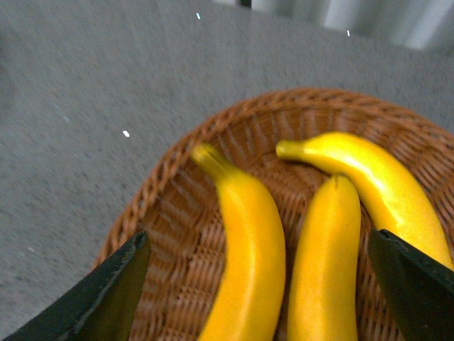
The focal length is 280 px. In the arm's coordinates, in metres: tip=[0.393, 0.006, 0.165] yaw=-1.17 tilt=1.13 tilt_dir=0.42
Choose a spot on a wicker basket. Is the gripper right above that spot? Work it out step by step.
Wicker basket: at (174, 205)
Where the gripper would land: (243, 294)
Error right in the picture ≈ -0.051 m
Error up in the picture ≈ 0.063 m
Picture right, in the arm's axes = (cos(yaw), sin(yaw)) = (cos(-1.17), sin(-1.17)) = (0.390, -0.921)
Picture up, in the arm's axes = (-sin(yaw), cos(yaw)) = (0.921, 0.390)
Move = error right · picture right + error up · picture up = -0.051 · (0.390, -0.921) + 0.063 · (0.921, 0.390) = (0.038, 0.072) m
Goal = tip + move = (0.393, 0.006) + (0.038, 0.072) = (0.431, 0.078) m
Length of the move = √(0.038² + 0.072²) = 0.081 m
Lined up (within 0.02 m)? 0.081 ≥ 0.02, so no
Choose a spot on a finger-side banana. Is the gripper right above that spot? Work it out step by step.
Finger-side banana: at (322, 310)
Where the gripper would land: (243, 294)
Error right in the picture ≈ 0.048 m
Error up in the picture ≈ -0.010 m
Picture right, in the arm's axes = (cos(yaw), sin(yaw)) = (cos(-1.17), sin(-1.17)) = (0.390, -0.921)
Picture up, in the arm's axes = (-sin(yaw), cos(yaw)) = (0.921, 0.390)
Move = error right · picture right + error up · picture up = 0.048 · (0.390, -0.921) + (-0.010) · (0.921, 0.390) = (0.010, -0.048) m
Goal = tip + move = (0.393, 0.006) + (0.010, -0.048) = (0.403, -0.042) m
Length of the move = √(0.010² + (-0.048)²) = 0.049 m
Lined up (within 0.02 m)? 0.049 ≥ 0.02, so no
